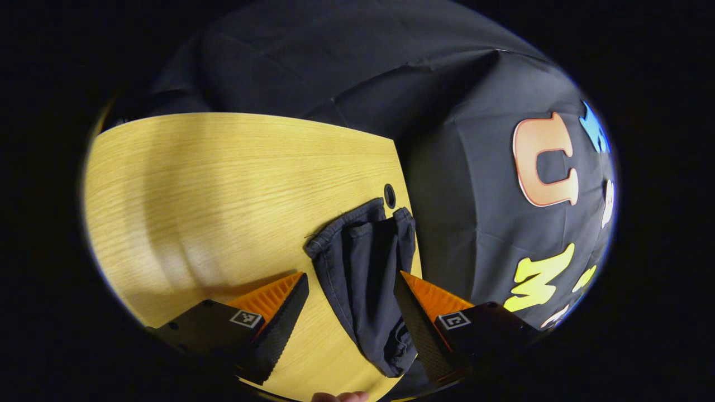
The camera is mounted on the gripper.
- How much farther off is the point at (360, 115) than the point at (370, 89), in centimeters? Answer in JSON.
- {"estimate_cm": 6.7}
- which is deeper the point at (267, 246) or the point at (240, 90)
Answer in JSON.
- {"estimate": "point at (240, 90)"}
- how far is it the point at (360, 115) to the point at (240, 90)
(in centimeters) Answer in JSON.
- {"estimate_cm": 41.1}
- What distance is the point at (347, 336) from the camera at, in centimeters? Answer in JSON.
- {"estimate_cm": 17.5}
- i need the depth for the point at (452, 215)
(in centimeters) Answer in JSON.
- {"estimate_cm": 43.4}
- Looking at this photo, what's the depth of the point at (292, 241), in centimeters? Answer in JSON.
- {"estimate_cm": 15.2}
- Can you measure the point at (347, 336) to the point at (292, 241), in centimeters? Answer in JSON.
- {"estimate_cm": 16.8}
